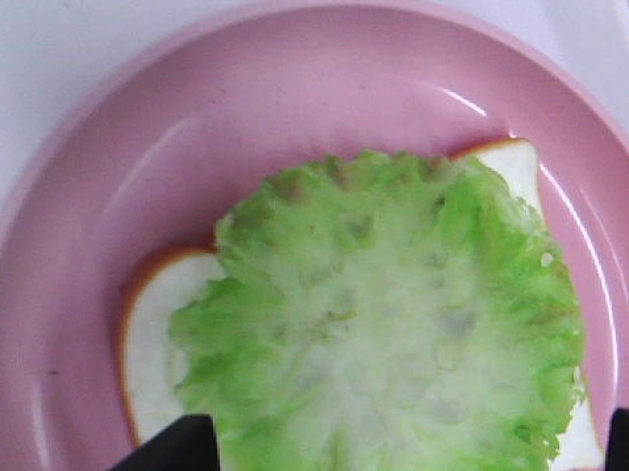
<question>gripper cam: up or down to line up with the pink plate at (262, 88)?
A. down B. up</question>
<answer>B.</answer>
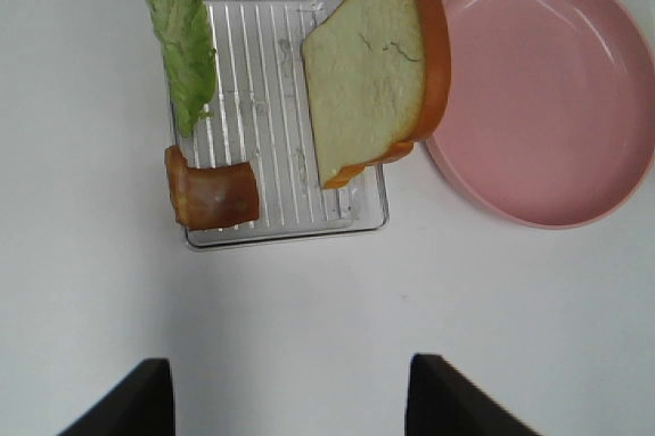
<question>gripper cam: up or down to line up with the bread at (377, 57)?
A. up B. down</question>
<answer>A.</answer>
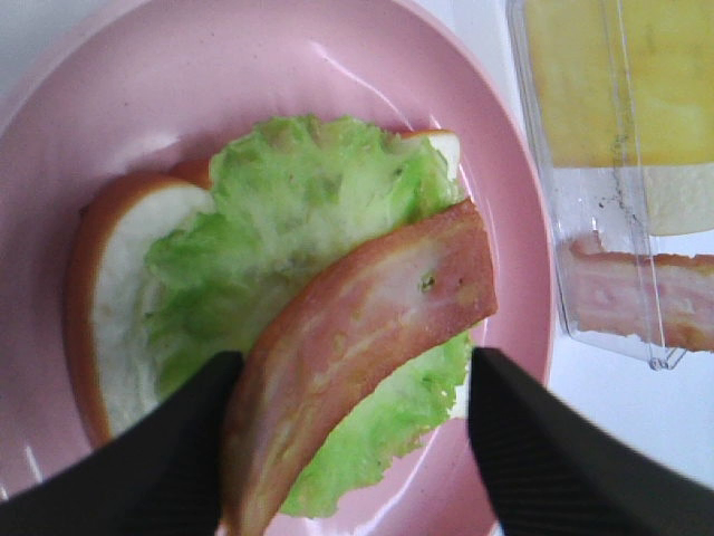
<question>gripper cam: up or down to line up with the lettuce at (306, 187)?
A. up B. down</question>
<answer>A.</answer>
